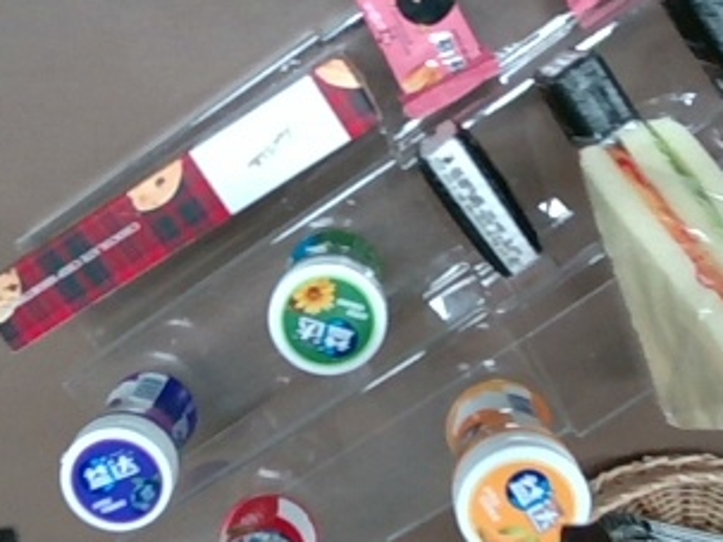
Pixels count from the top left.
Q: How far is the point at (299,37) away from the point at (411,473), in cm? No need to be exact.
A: 30 centimetres
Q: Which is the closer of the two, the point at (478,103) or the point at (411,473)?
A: the point at (478,103)
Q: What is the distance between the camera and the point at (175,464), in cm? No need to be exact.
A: 46 centimetres
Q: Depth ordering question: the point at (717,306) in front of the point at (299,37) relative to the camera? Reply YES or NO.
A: YES
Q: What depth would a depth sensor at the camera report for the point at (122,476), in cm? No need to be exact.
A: 45 centimetres
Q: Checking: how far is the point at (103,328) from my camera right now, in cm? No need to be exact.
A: 60 centimetres
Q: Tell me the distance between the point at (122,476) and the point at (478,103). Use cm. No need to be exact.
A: 27 centimetres
